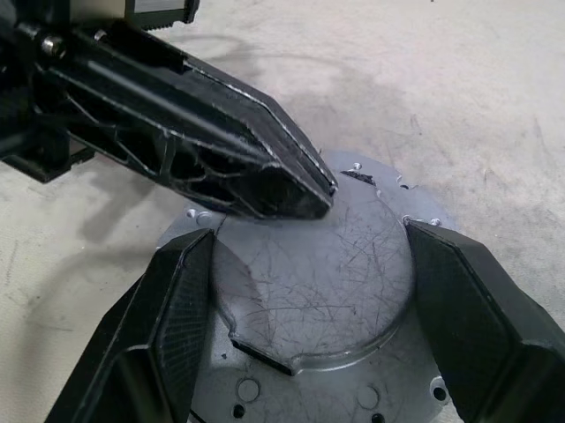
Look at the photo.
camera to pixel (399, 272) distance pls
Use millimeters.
about 94 mm
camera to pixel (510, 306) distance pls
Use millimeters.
about 62 mm
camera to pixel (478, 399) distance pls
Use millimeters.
about 65 mm
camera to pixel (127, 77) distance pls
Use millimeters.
about 83 mm
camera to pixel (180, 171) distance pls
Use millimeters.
about 91 mm
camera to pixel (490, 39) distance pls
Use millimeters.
about 271 mm
